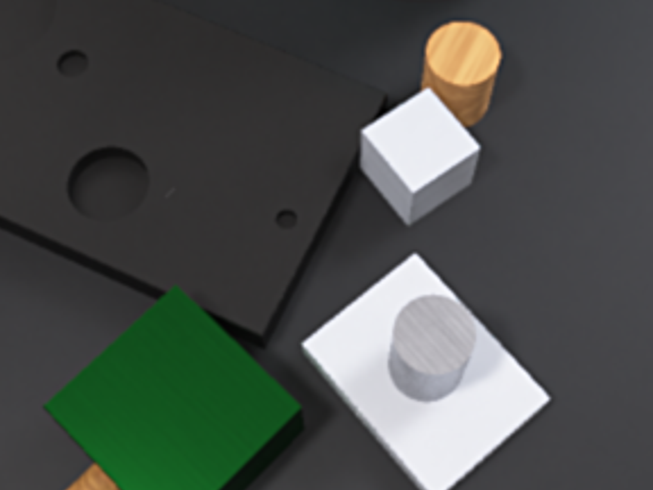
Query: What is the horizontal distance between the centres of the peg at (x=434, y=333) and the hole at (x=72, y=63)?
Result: 19.1 cm
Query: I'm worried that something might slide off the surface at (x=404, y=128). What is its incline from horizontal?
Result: 0°
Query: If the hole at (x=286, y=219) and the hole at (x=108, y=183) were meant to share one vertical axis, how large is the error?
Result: 7.2 cm
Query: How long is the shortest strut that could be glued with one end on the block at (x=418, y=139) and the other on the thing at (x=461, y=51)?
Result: 0.5 cm
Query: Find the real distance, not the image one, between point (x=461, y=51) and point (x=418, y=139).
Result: 4.2 cm
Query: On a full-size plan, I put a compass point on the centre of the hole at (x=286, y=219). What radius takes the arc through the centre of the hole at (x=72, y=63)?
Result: 11.4 cm
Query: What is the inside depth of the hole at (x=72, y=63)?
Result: 0.5 cm
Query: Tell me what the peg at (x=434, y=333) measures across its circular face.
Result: 2.9 cm
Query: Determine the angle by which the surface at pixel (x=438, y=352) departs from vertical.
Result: 90°
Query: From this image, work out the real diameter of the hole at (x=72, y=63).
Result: 1.3 cm
